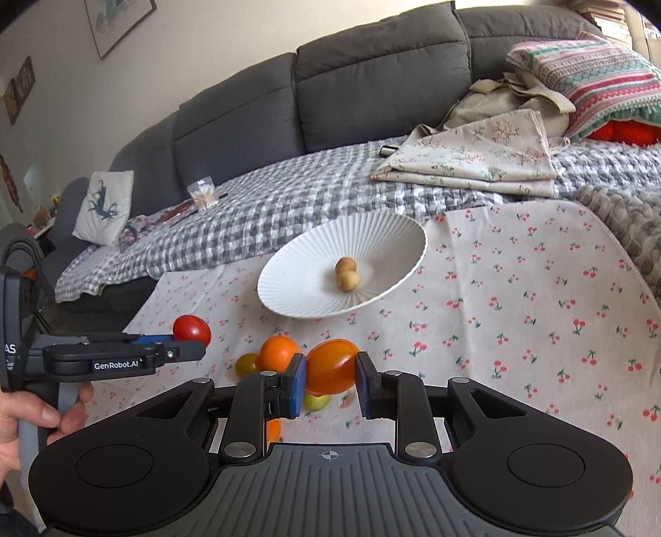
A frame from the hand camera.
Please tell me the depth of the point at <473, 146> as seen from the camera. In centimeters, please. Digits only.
50.0

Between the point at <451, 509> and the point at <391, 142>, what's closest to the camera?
point at <451, 509>

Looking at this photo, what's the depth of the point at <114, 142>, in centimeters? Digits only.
133.1

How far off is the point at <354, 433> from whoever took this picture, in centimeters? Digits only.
22.3

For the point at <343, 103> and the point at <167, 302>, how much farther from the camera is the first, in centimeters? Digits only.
29.1

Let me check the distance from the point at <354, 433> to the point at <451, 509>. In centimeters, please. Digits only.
20.0

